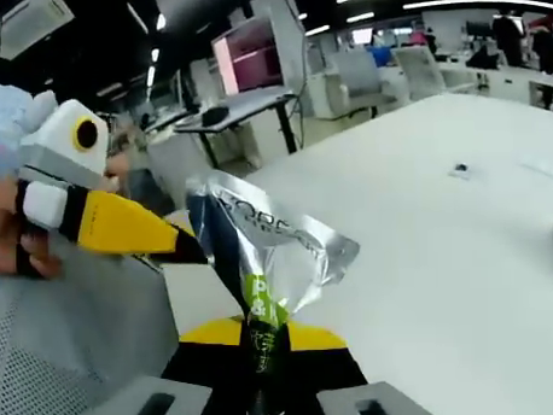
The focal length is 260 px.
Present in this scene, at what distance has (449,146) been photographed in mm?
419

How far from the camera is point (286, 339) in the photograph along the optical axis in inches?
3.58

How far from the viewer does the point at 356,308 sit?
20.9 centimetres

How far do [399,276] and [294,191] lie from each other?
0.25 m

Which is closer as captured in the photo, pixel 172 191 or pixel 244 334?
pixel 244 334

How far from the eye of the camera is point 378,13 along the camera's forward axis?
391.0cm

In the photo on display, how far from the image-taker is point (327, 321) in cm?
20.6

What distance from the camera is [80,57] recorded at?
2539 millimetres

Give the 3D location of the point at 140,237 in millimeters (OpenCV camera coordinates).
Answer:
(-52, 12, 89)

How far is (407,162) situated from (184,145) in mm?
1550

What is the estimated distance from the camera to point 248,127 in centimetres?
191.7

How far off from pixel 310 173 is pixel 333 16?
18.174 feet

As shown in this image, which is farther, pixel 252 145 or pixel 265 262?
pixel 252 145

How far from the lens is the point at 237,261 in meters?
0.10

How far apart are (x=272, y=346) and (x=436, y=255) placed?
0.22m

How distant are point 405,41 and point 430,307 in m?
5.88

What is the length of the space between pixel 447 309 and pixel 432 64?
1.81 meters

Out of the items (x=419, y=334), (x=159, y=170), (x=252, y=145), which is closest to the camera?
(x=419, y=334)

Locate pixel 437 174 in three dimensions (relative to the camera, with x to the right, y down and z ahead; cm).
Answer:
(26.1, -5.2, 35.1)

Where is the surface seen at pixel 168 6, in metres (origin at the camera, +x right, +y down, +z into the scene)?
(-0.378, -0.727, 0.646)

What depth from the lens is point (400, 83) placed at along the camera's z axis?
2.01 m

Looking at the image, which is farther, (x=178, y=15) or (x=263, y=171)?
(x=178, y=15)

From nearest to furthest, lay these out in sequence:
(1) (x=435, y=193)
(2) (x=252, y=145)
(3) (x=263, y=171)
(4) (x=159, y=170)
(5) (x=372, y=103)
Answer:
(1) (x=435, y=193), (3) (x=263, y=171), (4) (x=159, y=170), (2) (x=252, y=145), (5) (x=372, y=103)
